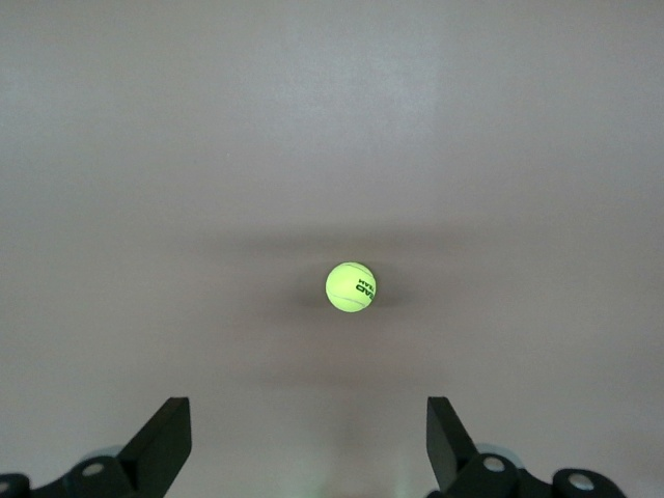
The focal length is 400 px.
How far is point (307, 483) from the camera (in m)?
0.631
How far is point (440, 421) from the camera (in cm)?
13.0
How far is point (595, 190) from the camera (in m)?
0.486
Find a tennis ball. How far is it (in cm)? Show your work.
Position in the image: (351, 282)
Opposite edges: (326, 287), (376, 287)
Apparent size = 376 - 326 = 50 px
Physical size ~ 6.0 cm
Depth = focal length * physical size / apparent size = 400 * 6.0 / 50 = 48.0 cm
